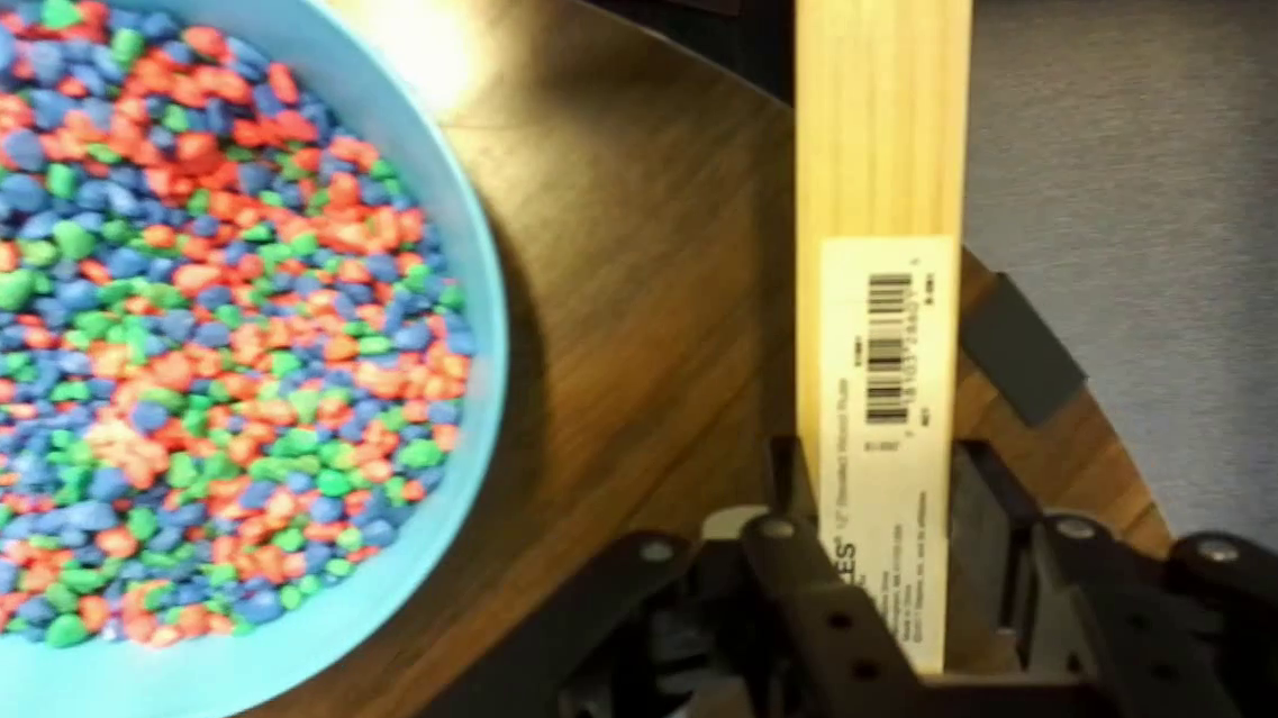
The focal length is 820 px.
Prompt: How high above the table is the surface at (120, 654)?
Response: 4.6 centimetres

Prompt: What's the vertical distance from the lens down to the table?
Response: 25.8 centimetres

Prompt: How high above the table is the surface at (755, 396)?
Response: 0.0 centimetres

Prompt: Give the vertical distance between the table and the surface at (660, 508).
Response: 0.0 centimetres

